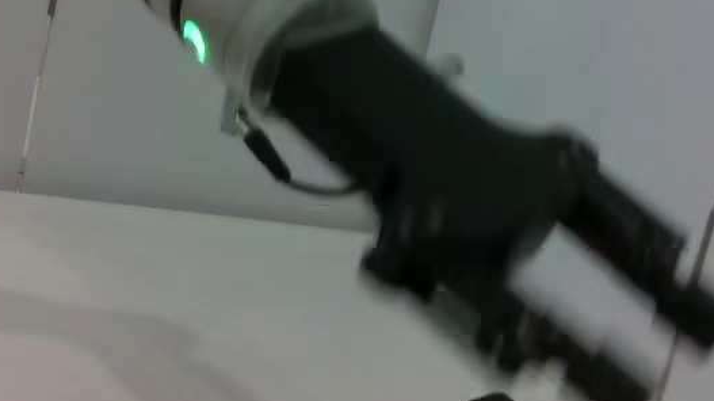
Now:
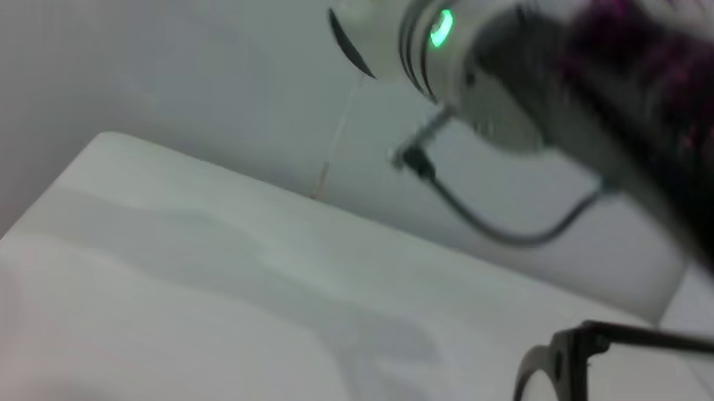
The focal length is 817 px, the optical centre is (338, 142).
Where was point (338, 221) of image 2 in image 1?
[51, 212]
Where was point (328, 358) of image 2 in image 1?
[65, 331]
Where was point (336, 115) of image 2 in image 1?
[24, 102]
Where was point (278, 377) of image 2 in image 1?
[9, 359]
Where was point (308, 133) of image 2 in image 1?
out of view
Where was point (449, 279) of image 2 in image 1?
[183, 240]
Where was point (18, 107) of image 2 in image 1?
out of view
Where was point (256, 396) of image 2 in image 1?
out of view
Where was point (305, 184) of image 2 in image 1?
[5, 185]
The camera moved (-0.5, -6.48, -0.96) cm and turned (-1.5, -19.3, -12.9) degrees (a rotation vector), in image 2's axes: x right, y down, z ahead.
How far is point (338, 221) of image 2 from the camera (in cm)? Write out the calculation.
In image 1: (51, 212)
Lens distortion: small
Without the rotation = (51, 212) rotated by (1.5, 19.3, 12.9) degrees = (330, 155)
Parallax in y = 155 − 221 = -66 px
Pixels from centre = 155 − 142 = 13 px
Depth = (focal length × move down − pixels from centre × move ahead) / parallax = (817 × (-6.48) − 13 × (-0.96)) / (-66) = (-5294.16 − (-12.48)) / (-66) = -5281.68 / (-66) = 80.0 cm
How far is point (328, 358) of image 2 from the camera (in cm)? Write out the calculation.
In image 1: (65, 331)
Lens distortion: small
Without the rotation = (65, 331) rotated by (1.5, 19.3, 12.9) degrees = (318, 267)
Parallax in y = 267 − 358 = -91 px
Pixels from centre = 267 − 142 = 125 px
Depth = (focal length × move down − pixels from centre × move ahead) / parallax = (817 × (-6.48) − 125 × (-0.96)) / (-91) = (-5294.16 − (-120)) / (-91) = -5174.16 / (-91) = 56.9 cm
